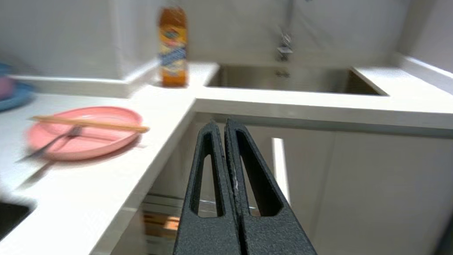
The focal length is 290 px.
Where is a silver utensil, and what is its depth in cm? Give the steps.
Position in the image: (74, 132)
Edge pixels: (18, 161), (82, 127)
Size in pixels = √((82 - 18)² + (161 - 127)²) = 72 px
Actual size ≈ 12.3 cm
Depth = focal length × actual size / size in pixels = 290 × 12.3 / 72 = 49.5 cm
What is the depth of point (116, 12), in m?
0.67
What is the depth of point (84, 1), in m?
0.66
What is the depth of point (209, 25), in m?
1.24
